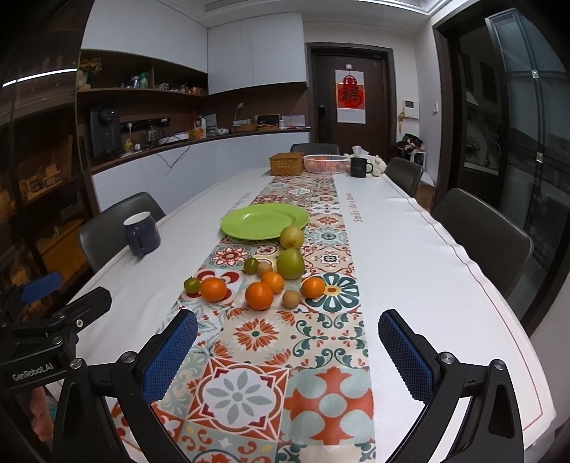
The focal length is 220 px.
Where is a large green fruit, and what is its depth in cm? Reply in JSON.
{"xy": [289, 263], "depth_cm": 34.4}
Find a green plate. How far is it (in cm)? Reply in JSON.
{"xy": [258, 220], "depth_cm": 57.8}
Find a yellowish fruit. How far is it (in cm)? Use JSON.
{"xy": [291, 237], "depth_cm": 42.1}
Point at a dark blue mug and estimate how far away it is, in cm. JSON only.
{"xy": [141, 230], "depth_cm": 43.4}
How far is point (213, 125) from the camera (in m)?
2.220
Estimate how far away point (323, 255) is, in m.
0.423
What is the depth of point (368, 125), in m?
2.174
